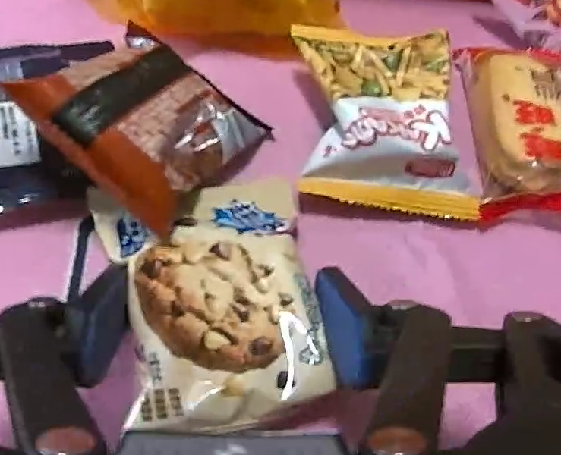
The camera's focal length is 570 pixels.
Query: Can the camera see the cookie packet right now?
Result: Yes.
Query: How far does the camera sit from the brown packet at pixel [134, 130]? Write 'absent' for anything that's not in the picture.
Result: Roughly 16.6 centimetres.
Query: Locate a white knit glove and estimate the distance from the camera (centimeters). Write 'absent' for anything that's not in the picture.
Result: absent
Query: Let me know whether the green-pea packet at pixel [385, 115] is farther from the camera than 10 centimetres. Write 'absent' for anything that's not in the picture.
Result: Yes.
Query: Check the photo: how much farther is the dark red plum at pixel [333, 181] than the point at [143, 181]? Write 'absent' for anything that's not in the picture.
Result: absent
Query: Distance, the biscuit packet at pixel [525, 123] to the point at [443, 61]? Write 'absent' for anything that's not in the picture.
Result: Roughly 4.3 centimetres.
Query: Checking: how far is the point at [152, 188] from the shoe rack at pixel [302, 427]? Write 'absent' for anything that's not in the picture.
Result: absent
